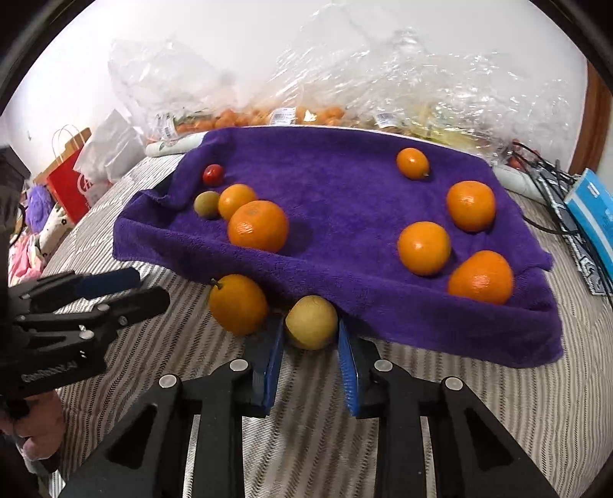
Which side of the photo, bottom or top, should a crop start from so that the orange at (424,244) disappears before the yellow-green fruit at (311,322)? top
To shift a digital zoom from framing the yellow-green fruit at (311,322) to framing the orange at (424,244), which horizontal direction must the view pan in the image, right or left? right
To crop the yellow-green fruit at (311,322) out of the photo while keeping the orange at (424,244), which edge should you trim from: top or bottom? bottom
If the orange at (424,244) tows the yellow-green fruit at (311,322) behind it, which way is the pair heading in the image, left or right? right
